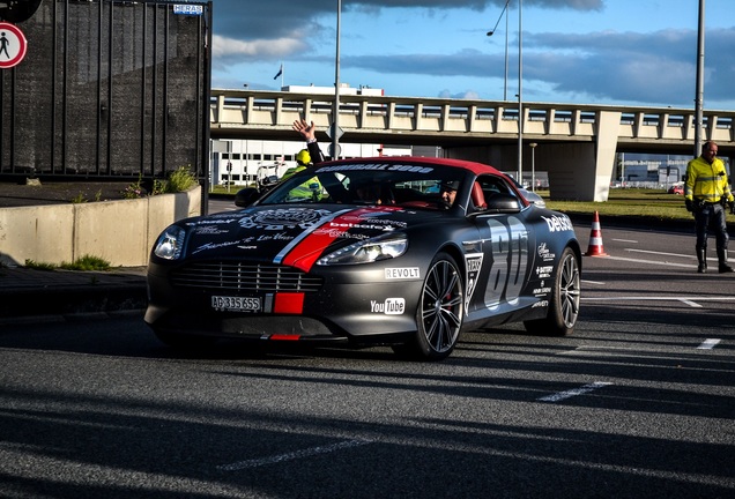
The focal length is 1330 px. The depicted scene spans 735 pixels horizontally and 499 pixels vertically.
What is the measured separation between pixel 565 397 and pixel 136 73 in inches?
562

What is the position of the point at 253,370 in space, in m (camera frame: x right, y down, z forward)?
(-0.70, 0.74, 8.20)

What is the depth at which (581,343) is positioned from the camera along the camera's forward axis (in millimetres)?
10328

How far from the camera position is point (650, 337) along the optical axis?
10742mm

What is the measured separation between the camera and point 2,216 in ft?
45.4

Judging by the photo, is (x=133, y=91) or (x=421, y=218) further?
(x=133, y=91)

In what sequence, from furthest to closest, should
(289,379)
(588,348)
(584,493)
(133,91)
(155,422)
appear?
(133,91)
(588,348)
(289,379)
(155,422)
(584,493)

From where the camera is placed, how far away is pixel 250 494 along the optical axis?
4.84 meters

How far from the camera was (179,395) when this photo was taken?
7.09 meters

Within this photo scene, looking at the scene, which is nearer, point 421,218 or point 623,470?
point 623,470

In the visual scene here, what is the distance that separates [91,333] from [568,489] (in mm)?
5974

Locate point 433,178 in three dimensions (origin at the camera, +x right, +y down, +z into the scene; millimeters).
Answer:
(494, -528, 9906)

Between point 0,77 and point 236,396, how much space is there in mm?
14503

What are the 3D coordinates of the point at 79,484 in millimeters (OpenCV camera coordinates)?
(-1066, 869, 4926)

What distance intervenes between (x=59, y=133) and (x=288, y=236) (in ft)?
42.0

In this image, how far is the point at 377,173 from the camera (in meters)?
9.88

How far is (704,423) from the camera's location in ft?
22.0

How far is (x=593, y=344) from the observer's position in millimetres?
10227

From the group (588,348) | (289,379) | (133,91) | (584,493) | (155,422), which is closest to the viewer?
(584,493)

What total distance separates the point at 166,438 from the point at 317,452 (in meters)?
0.71

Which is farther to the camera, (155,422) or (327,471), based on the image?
(155,422)

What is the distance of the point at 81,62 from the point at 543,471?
1611 cm

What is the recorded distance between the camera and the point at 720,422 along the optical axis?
6.77 metres
